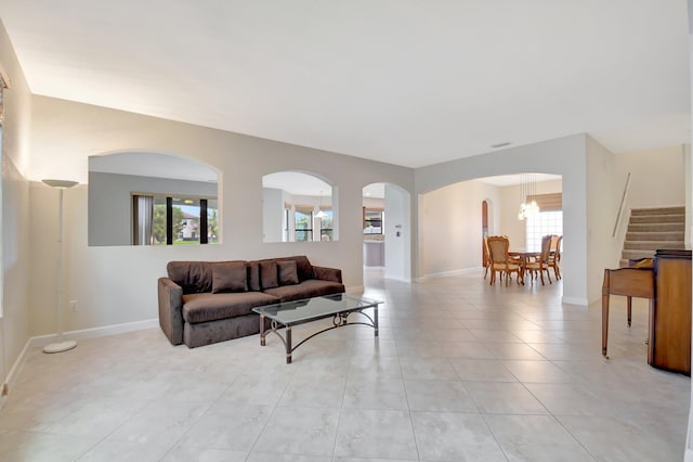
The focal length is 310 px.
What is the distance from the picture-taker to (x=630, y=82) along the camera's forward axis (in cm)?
307

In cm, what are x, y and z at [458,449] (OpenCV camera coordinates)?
(58, 112, 160)

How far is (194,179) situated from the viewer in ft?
25.0

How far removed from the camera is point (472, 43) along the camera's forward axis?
2381 millimetres

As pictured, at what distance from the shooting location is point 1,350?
7.02ft

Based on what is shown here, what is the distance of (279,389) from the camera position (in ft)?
7.32

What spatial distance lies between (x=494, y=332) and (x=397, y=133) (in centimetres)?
291

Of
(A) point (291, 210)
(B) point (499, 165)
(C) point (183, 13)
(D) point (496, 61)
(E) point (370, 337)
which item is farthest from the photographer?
(A) point (291, 210)

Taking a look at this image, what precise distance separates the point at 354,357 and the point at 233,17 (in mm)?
2782

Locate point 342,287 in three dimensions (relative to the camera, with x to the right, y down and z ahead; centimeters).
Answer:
(-5, 80, 438)

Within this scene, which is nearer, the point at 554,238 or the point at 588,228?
the point at 588,228

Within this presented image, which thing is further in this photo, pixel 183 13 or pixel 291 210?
pixel 291 210

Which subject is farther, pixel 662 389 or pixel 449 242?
pixel 449 242

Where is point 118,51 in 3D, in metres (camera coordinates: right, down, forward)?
(-1.79, -1.41, 2.45)

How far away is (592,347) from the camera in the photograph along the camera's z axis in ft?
9.77

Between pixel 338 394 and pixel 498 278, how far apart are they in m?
6.66

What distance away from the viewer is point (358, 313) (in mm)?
4250

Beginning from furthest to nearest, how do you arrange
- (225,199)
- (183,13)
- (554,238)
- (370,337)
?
(554,238)
(225,199)
(370,337)
(183,13)

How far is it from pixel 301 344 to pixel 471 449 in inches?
67.0

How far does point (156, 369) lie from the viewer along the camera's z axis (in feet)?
8.50

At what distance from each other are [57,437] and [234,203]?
120 inches

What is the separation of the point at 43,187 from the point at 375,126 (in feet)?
12.3

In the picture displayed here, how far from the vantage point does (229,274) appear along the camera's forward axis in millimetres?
3793
